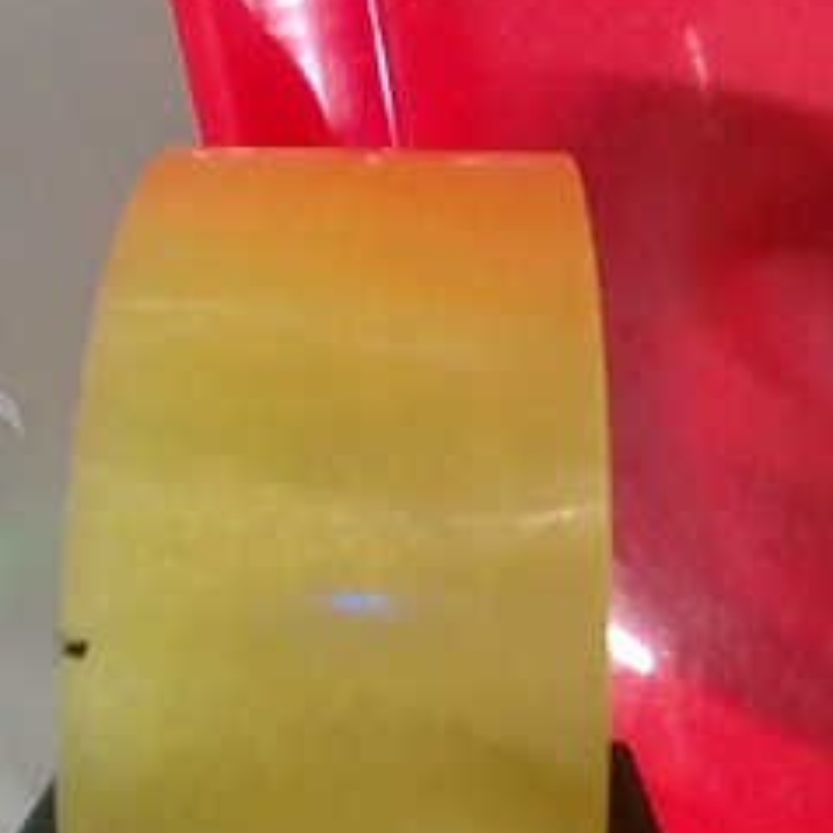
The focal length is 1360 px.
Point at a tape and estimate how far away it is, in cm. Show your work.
Location: (337, 631)
Edges: (64, 652), (603, 652)
Size in pixels = 603 - 64 = 539 px
Actual size ≈ 4.7 cm
Depth = focal length * actual size / size in pixels = 1360 * 4.7 / 539 = 11.9 cm
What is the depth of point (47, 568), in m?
0.558
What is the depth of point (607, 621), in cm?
11.6
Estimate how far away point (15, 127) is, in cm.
39.5
